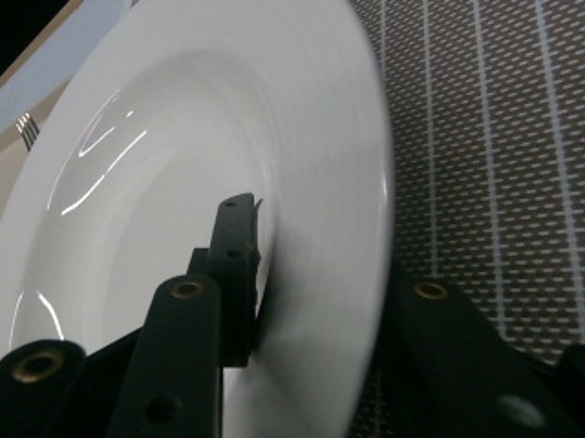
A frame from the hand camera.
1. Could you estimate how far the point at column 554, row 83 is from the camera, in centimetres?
9.4
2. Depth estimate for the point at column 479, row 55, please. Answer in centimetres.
10.6
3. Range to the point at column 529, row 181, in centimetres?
9.2
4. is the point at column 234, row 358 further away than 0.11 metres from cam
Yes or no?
no
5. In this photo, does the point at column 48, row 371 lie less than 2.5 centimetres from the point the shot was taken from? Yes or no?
no
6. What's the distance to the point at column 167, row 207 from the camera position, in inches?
6.3
